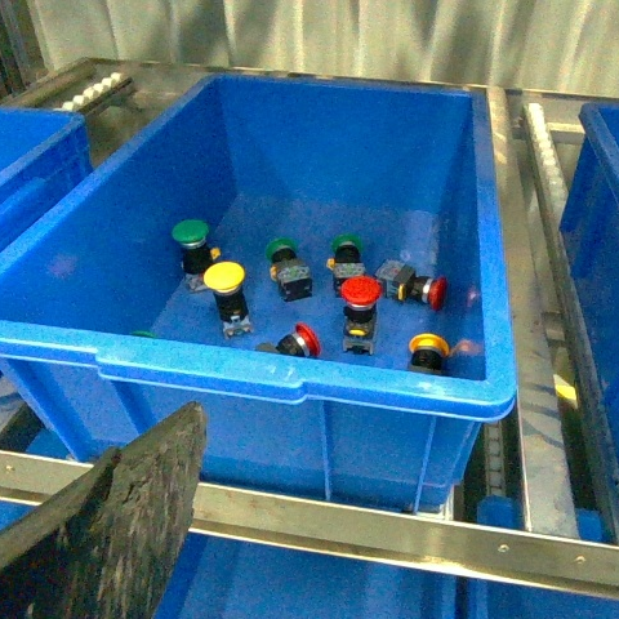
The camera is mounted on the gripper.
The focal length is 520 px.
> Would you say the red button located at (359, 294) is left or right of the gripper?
left
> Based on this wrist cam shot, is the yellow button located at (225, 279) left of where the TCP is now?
Yes.
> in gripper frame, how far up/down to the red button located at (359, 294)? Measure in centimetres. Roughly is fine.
17 down
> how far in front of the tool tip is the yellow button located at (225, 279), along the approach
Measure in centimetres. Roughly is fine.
38
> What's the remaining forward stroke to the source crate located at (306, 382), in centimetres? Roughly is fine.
15
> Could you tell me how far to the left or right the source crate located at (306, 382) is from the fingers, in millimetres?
43 left
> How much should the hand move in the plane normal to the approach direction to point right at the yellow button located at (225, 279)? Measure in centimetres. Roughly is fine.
15 left and 15 down
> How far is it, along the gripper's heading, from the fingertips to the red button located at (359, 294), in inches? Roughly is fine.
15
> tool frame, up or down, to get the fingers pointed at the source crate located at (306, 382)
down
